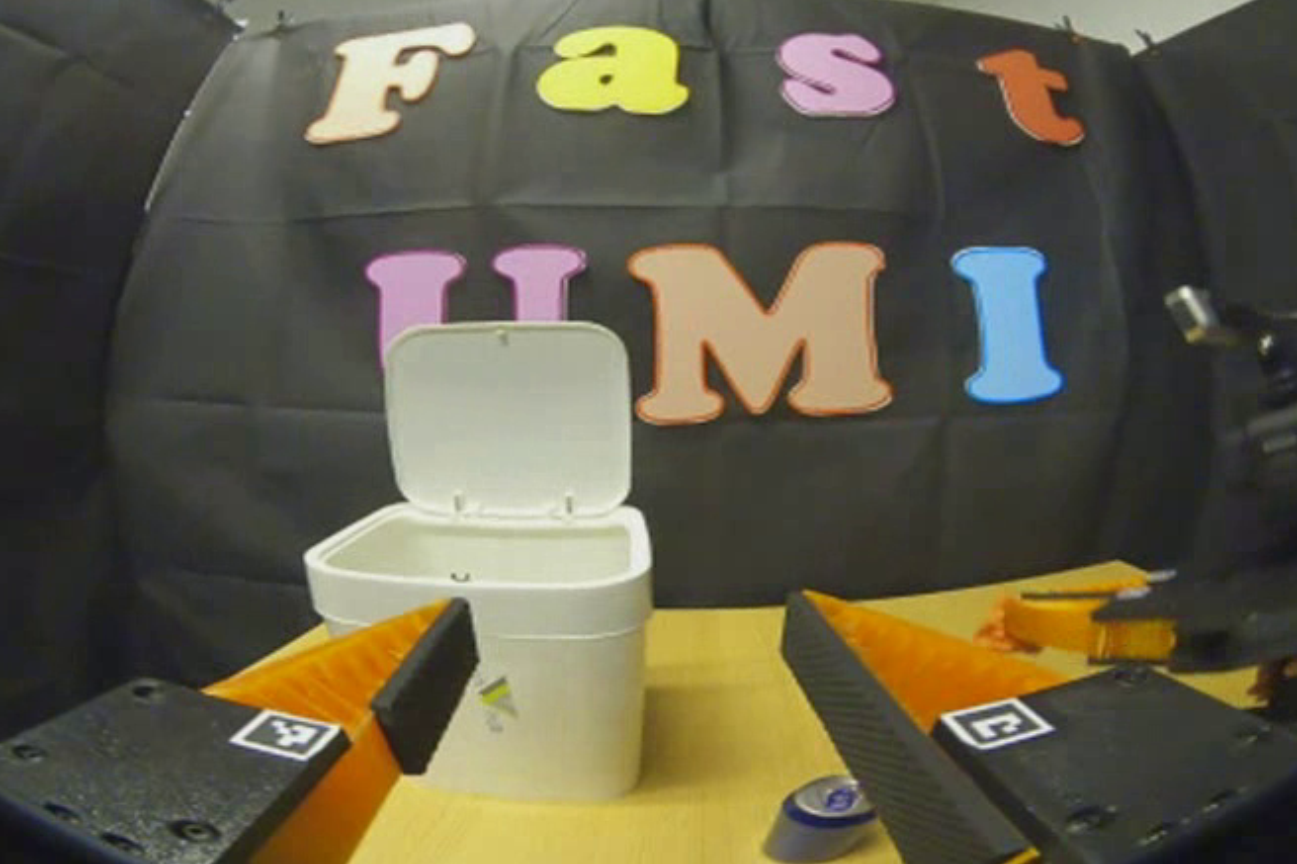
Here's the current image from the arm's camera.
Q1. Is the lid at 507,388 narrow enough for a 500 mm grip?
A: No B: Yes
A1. B

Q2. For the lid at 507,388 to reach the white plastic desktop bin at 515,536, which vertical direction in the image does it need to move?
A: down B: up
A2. A

